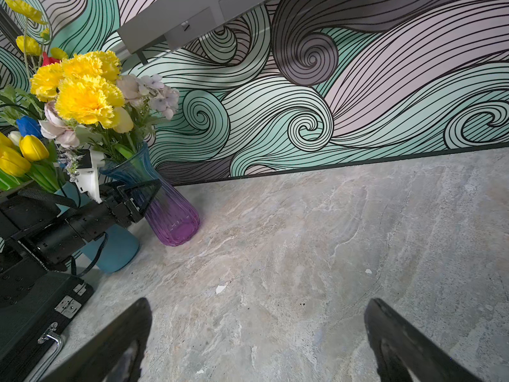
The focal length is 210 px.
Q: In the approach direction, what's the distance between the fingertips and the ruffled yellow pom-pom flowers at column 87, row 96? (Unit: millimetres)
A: 245 mm
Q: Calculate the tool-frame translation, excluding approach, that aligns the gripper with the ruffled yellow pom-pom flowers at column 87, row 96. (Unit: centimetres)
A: Left 23.0 cm, up 6.4 cm
